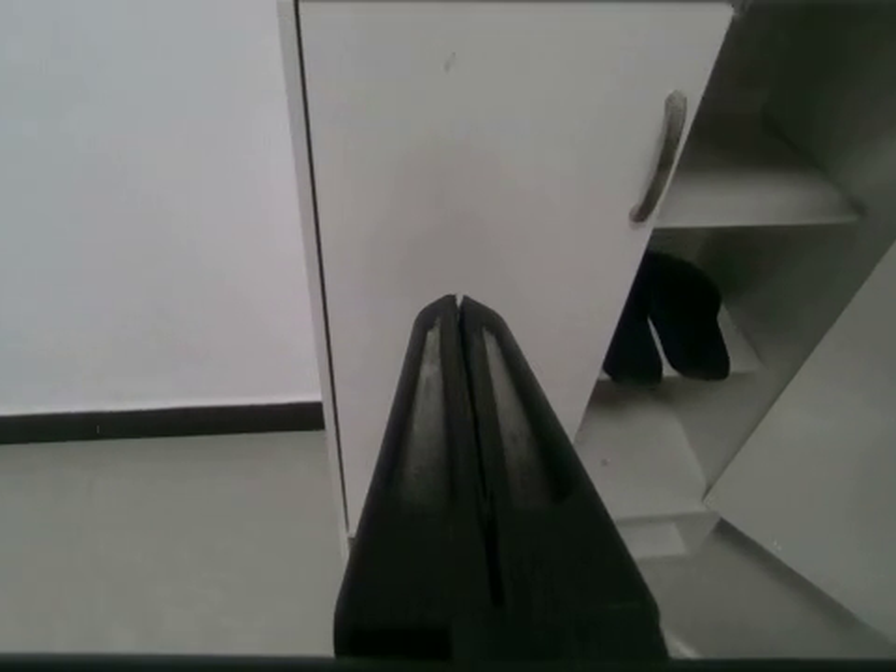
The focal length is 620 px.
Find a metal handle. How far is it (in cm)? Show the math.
Pixel: (674, 103)
Edge pixels: (642, 223), (682, 94)
Span in the image = √((682 - 642)² + (223 - 94)²) = 135 px
Real span ≈ 9.0 cm
Depth = focal length · real span / span in the image = 620 · 9.0 / 135 = 41.3 cm
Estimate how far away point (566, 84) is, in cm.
36.7
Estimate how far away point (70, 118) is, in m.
0.642
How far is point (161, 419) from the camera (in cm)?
98.8
